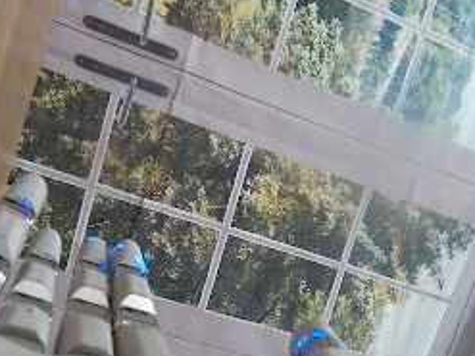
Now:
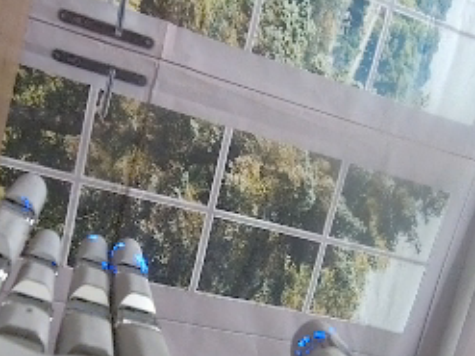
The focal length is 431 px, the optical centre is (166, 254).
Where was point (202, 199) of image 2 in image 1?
[218, 215]
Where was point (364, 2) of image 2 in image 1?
[395, 27]
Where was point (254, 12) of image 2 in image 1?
[282, 30]
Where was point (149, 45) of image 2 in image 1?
[173, 56]
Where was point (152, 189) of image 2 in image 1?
[167, 202]
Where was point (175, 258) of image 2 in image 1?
[186, 275]
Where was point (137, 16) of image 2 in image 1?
[163, 27]
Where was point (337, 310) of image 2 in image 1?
[352, 342]
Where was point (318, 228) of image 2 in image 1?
[336, 254]
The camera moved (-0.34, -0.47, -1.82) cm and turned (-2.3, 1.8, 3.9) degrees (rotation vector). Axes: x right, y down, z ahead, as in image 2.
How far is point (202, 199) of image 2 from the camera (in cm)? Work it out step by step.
Same point in image 1: (218, 215)
Lens distortion: small
With the camera's turn undone = (218, 215) rotated by (2.3, -1.8, -3.9) degrees = (201, 195)
Shift in y = 195 - 199 = -4 px, too small to triangulate
Depth ≈ 63.2 cm
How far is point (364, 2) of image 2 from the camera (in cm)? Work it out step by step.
Same point in image 1: (395, 27)
Lens distortion: small, but non-square pixels can throw off triangulation
Depth ≈ 62.3 cm
